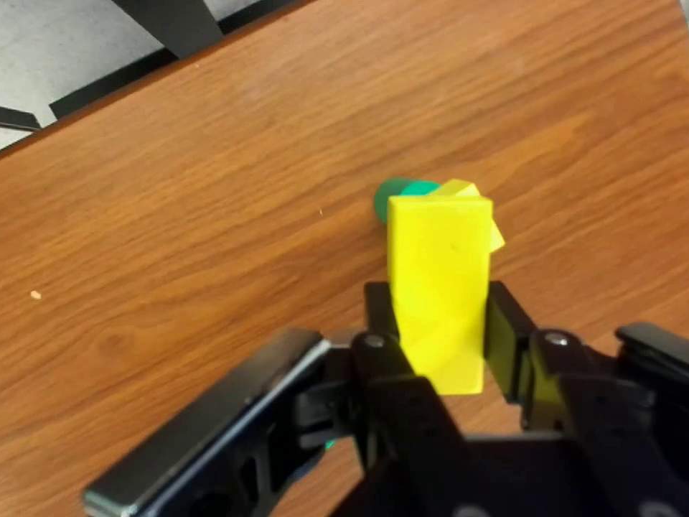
Operator: Compute the norm of the vector from the spot at column 95, row 436 to the spot at column 552, row 98. Measure in centimetres.
Robot: ~34.0cm
Operator: does the spot at column 419, row 354 sit closer to the lens than the spot at column 60, row 203 does
Robot: yes
Operator: How far away does the spot at column 641, row 438 sit from the point where this was shot? Measure in centimetres.
Robot: ~8.8cm
Operator: What is the distance between the camera and the spot at column 171, row 99? Measure in centimetres.
Robot: ~29.3cm
Operator: If I'm looking through this camera, how far away is the spot at column 552, row 98? Measure in centimetres.
Robot: ~30.9cm
Operator: Report the point-to-point distance between the spot at column 419, row 354 and the spot at column 60, row 203. Measure in centimetres.
Robot: ~23.4cm
Operator: How far away does the spot at column 95, row 436 sit from the point where this was shot? Measure in centimetres.
Robot: ~32.1cm
